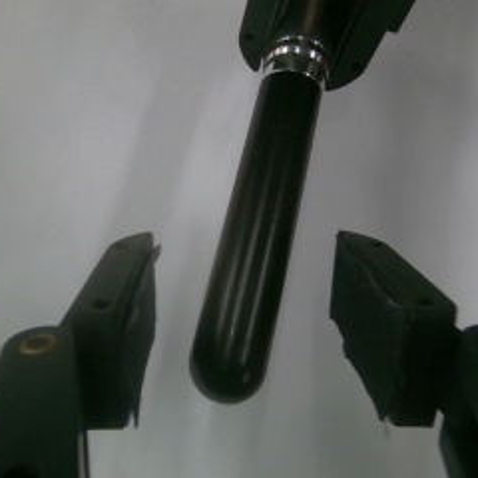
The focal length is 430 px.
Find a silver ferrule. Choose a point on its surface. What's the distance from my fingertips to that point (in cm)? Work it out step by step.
Where the fingertips would meet: at (240, 267), depth ≈ 11.4 cm
Silver ferrule: at (295, 54), depth ≈ 11.1 cm
Forward = object depth − fingertip depth = 11.1 − 11.4 = -0.3 cm
Right of the fingertips ≈ 1.4 cm
Down from the fingertips ≈ -5.5 cm
Distance = √(forward² + right² + down²) = √((-0.3)² + 1.4² + (-5.5)²) = 5.7 cm
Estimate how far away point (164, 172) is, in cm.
16.3
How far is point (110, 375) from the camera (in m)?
0.071
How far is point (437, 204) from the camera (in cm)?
17.0
